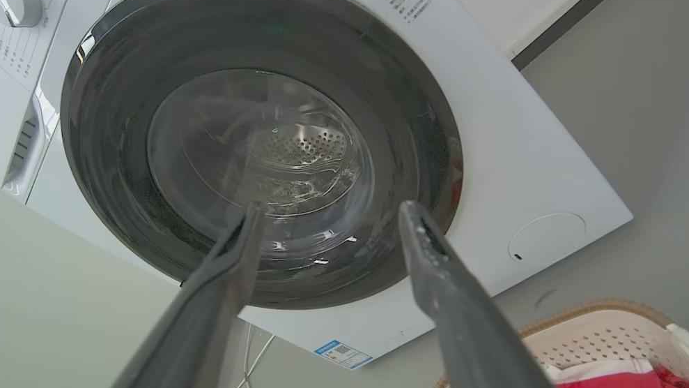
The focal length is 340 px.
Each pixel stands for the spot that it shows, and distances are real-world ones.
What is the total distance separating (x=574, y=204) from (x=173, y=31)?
0.554m

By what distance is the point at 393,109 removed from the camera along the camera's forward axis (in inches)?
14.61

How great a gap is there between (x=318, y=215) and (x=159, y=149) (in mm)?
251

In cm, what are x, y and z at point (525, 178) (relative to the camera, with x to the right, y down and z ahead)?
(24.4, -2.1, 47.4)

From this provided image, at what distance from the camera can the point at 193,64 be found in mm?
355

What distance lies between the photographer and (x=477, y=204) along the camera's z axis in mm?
499

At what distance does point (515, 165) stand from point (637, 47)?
53.5 cm

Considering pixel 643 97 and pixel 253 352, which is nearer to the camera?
pixel 643 97

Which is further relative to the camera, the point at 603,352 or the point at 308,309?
the point at 308,309

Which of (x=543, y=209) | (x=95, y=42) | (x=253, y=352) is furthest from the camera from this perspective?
(x=253, y=352)

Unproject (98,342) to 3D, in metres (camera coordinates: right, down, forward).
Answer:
(-0.830, 0.500, 1.093)

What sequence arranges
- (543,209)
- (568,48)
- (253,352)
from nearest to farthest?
(543,209) < (568,48) < (253,352)

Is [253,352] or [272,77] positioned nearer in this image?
[272,77]

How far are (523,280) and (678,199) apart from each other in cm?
25.5

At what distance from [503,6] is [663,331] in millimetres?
852

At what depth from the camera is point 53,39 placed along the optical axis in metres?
0.386

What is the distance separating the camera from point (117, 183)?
443mm

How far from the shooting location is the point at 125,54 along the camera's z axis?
0.334 m

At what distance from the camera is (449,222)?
452 mm

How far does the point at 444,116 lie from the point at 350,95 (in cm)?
10.2

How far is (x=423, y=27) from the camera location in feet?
1.178

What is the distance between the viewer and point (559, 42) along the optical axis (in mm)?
933

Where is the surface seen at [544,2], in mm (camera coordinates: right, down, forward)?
(517, -497, 896)
